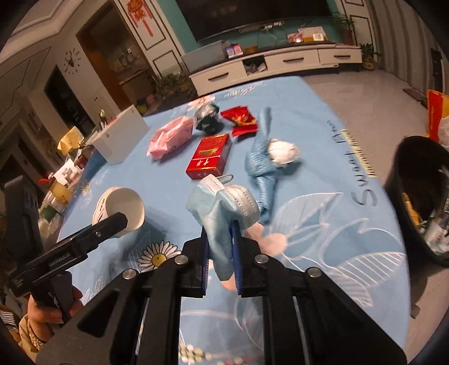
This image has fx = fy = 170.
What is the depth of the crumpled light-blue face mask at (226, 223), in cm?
10.7
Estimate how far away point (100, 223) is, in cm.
13.1
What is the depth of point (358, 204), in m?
0.148
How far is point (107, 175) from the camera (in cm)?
46.7
